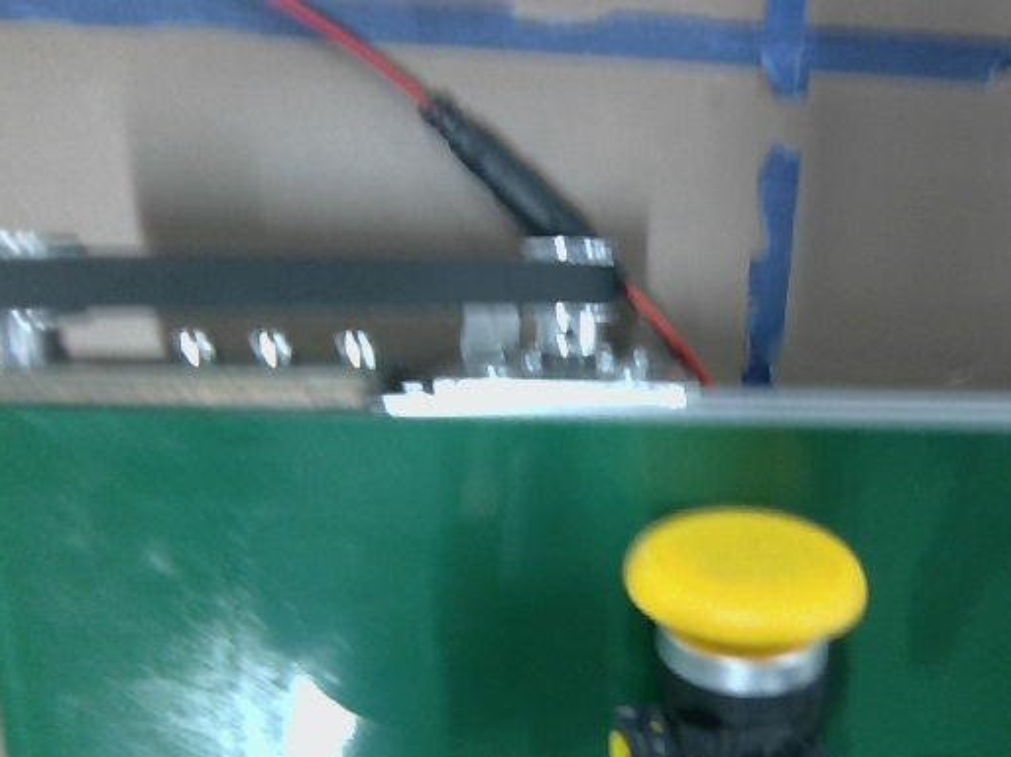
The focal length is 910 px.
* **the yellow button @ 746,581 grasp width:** 1 in
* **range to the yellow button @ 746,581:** 6 in
